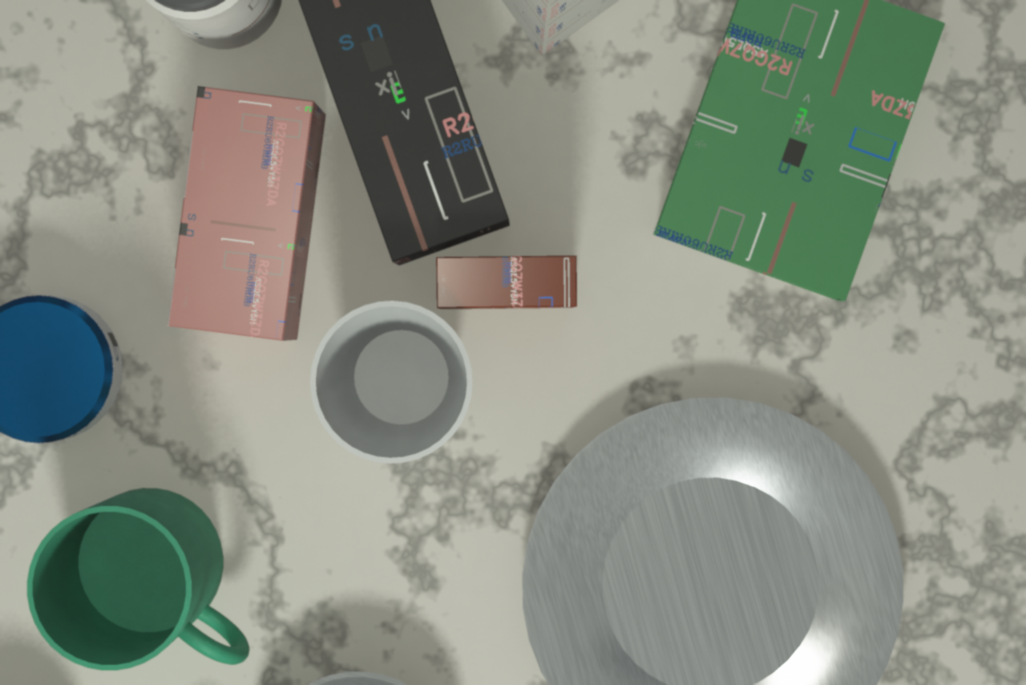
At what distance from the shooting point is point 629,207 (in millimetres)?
1155

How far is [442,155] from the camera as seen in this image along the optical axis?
108.6cm

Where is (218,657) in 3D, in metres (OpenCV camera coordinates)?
(-0.160, 0.170, 1.063)

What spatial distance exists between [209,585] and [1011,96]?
54.6 centimetres

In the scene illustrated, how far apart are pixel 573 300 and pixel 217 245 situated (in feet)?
0.65

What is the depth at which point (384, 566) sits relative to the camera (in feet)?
3.80

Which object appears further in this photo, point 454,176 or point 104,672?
point 104,672

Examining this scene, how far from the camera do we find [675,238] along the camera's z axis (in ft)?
3.72

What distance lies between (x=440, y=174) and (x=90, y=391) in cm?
23.7

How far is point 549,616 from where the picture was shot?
1.14 meters

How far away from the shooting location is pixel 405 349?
3.778ft

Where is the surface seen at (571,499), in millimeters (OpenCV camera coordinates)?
(34, 91, 1143)

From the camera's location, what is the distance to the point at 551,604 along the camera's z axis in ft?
3.75

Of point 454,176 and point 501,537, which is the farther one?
point 501,537

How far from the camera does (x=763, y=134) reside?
3.716 feet

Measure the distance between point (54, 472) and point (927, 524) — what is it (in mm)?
516

